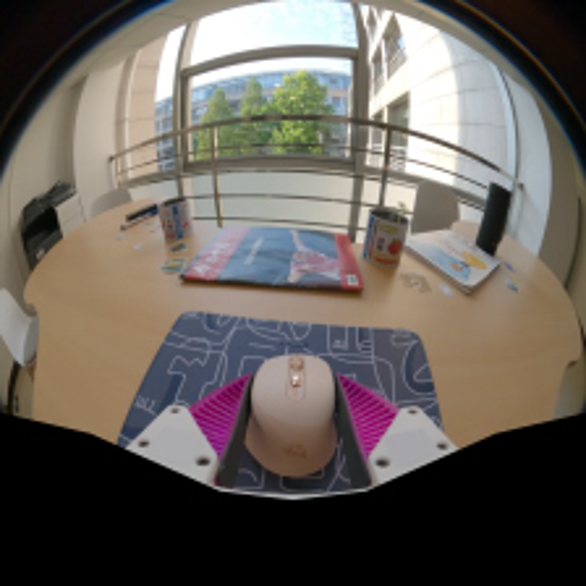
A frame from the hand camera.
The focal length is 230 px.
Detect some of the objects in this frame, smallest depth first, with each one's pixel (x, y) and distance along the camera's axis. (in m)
dark blue mouse pad: [202, 351]; 0.231 m
tin can: [385, 234]; 0.345 m
red and blue magazine: [281, 257]; 0.384 m
tin can: [176, 223]; 0.442 m
white chair: [435, 205]; 1.103 m

